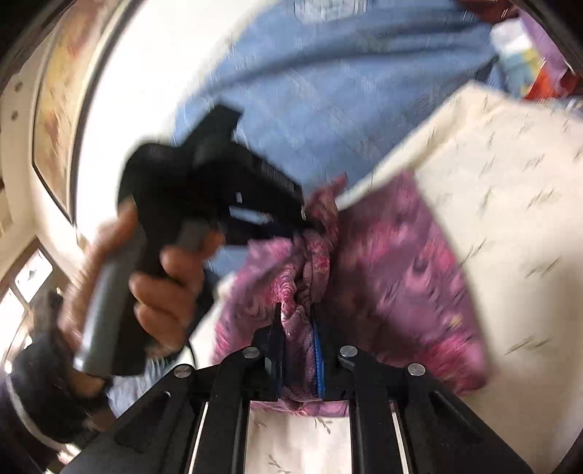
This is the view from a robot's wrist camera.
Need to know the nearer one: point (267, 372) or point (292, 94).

point (267, 372)

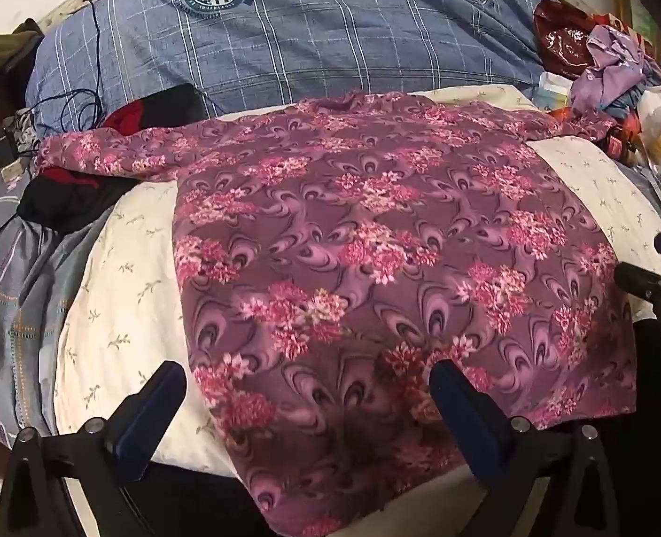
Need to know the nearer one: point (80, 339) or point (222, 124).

point (80, 339)

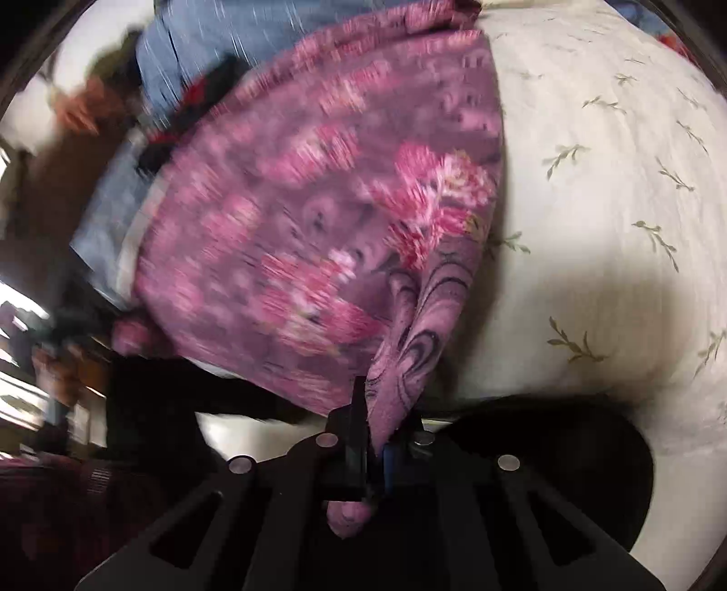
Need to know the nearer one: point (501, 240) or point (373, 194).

point (501, 240)

